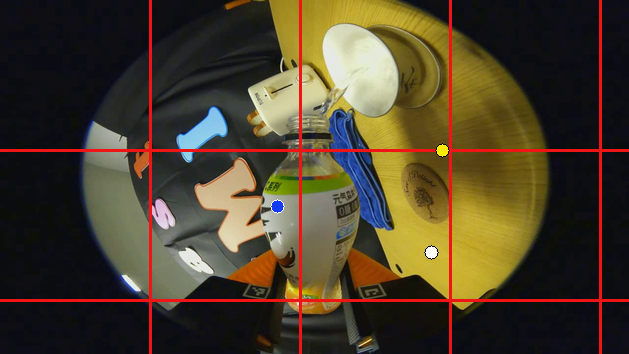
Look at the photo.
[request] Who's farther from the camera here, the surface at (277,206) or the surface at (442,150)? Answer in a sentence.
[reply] The surface at (442,150) is more distant.
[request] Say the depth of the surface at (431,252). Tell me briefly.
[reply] 0.203 m or so.
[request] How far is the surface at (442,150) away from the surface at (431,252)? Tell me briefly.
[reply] 0.229 m
